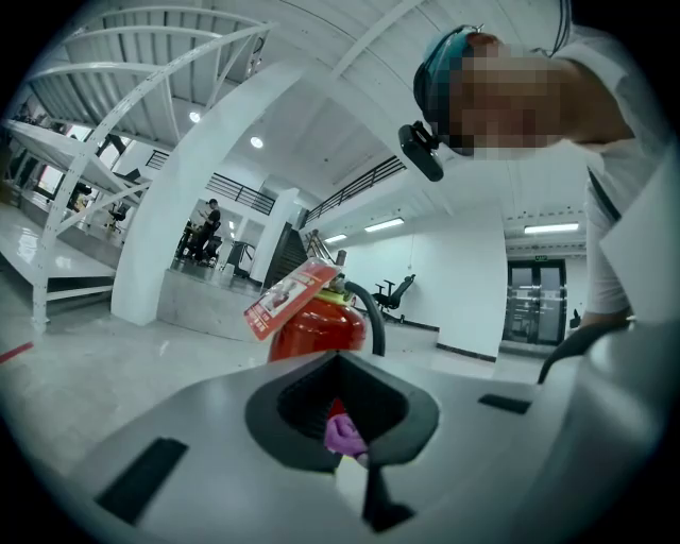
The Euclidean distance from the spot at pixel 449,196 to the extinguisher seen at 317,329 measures 3.61 meters.
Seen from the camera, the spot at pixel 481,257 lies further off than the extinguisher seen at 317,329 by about 2.17 meters.
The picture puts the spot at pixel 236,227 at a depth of 5.93 meters.
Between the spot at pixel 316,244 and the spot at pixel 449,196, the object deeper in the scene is the spot at pixel 316,244.
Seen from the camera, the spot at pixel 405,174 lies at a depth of 2.59 meters.
